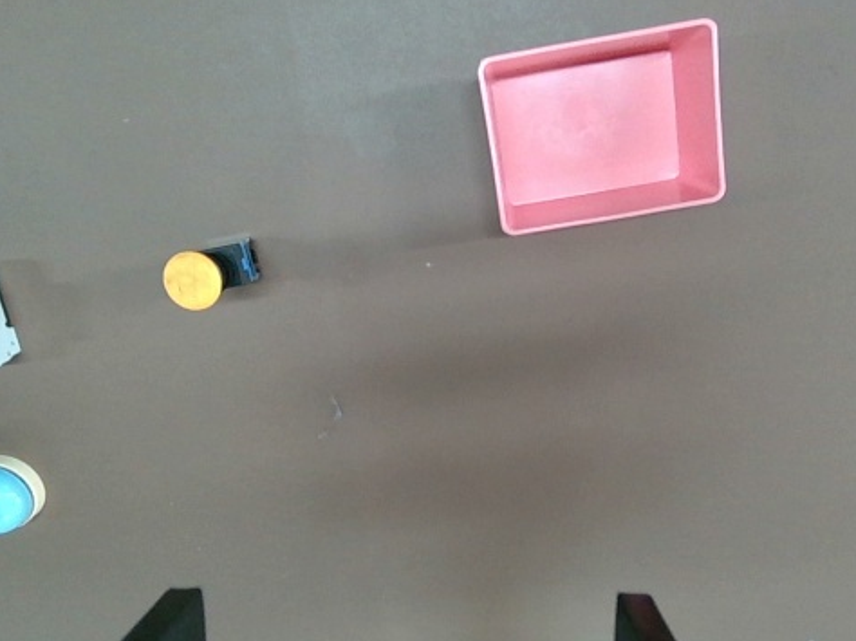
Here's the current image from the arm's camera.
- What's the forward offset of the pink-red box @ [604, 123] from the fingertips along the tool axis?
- 0.354 m
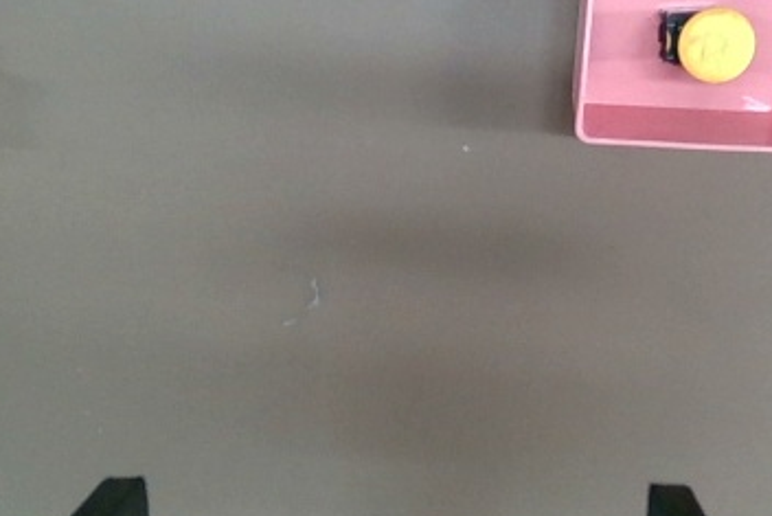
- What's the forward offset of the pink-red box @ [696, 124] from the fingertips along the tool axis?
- 0.349 m
